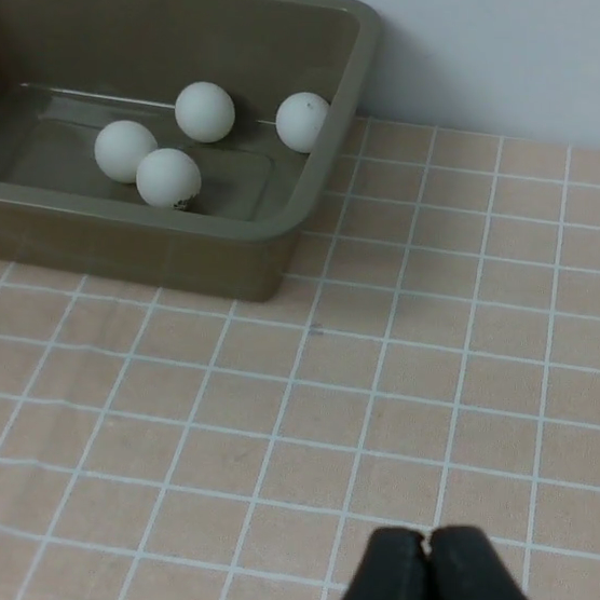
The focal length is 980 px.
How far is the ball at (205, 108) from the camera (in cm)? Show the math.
Real size ≈ 3.9 cm
Opposite edges: (205, 82), (205, 141)
Apparent size = 141 − 82 = 59 px
Distance = focal length × real size ÷ apparent size = 980 × 3.9 ÷ 59 = 64.8 cm
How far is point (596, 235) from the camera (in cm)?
63.1
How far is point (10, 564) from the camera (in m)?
0.483
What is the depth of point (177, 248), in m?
0.544
